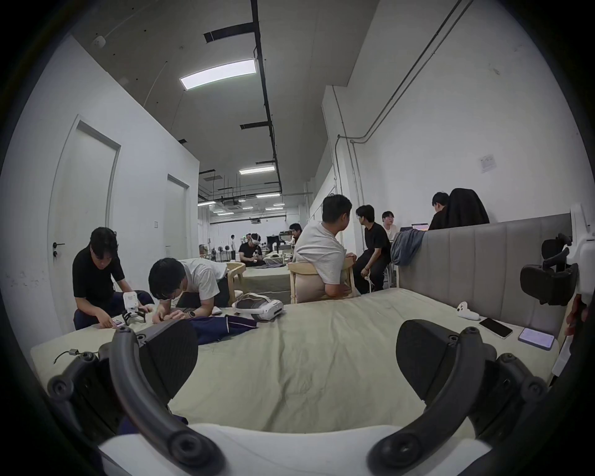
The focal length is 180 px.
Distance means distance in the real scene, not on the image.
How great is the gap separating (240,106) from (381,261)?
554.4 centimetres

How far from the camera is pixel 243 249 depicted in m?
3.483

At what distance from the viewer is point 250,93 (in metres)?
3.703

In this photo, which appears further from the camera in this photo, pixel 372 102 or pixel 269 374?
pixel 372 102

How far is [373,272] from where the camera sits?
207.2 centimetres

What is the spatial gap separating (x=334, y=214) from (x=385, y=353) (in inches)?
37.03

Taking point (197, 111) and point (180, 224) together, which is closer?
point (180, 224)

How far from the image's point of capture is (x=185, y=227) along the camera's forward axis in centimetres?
324.6

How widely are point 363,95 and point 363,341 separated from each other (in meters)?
4.911

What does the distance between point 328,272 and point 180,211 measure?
3.313 meters

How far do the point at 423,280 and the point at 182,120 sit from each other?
6.861 meters

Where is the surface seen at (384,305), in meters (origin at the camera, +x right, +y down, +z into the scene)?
(0.472, 0.362, 0.841)

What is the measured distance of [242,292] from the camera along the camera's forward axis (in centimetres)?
152.2

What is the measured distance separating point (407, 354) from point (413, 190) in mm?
3109

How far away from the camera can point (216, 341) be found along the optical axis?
0.608 metres

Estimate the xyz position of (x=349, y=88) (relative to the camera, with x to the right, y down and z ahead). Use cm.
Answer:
(151.9, -440.3, 376.8)

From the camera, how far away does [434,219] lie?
4.510ft

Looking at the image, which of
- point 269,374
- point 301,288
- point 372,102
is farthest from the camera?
point 372,102

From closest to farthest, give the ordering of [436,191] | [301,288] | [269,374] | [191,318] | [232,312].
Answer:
[269,374]
[191,318]
[232,312]
[301,288]
[436,191]

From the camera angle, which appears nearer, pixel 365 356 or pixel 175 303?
pixel 365 356

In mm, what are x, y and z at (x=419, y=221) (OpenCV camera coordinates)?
(1942, -276, 2372)

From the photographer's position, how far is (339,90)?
3.891m

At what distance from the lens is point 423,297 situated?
2.684 feet
